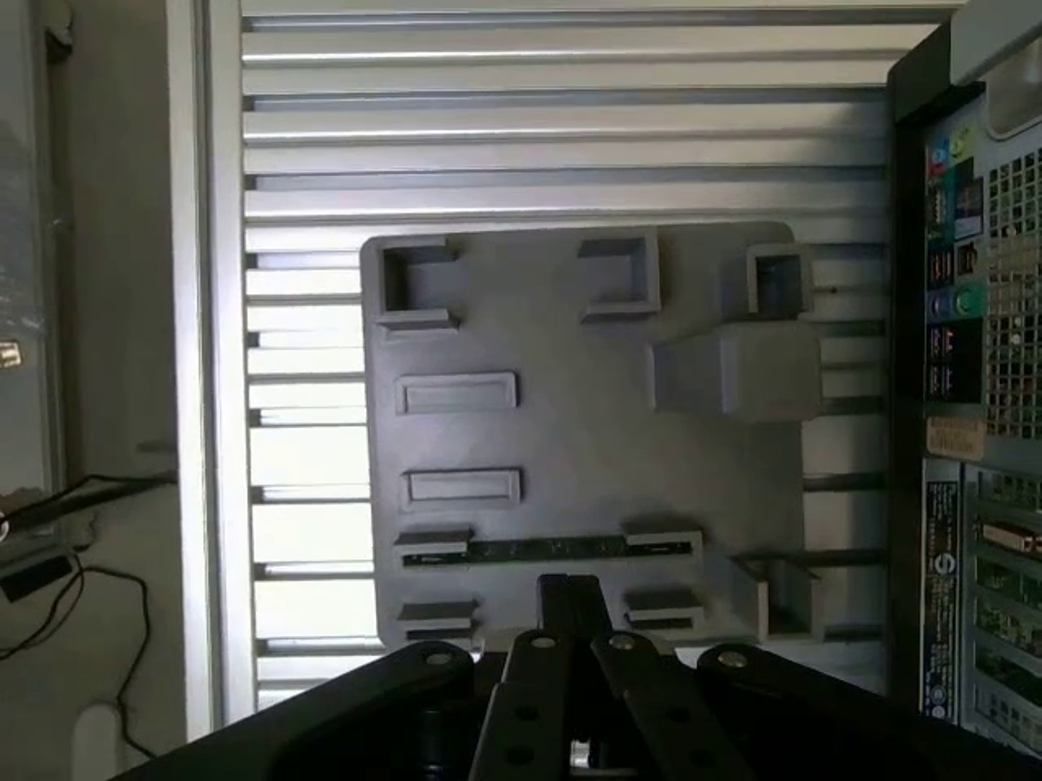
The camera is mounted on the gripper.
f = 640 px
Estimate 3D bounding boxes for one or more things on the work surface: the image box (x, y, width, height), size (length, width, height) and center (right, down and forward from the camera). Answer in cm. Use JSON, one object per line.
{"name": "gray plastic fixture board", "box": [361, 223, 460, 425], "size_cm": [21.3, 19.9, 14.6], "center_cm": [3.1, 2.1, 25.4]}

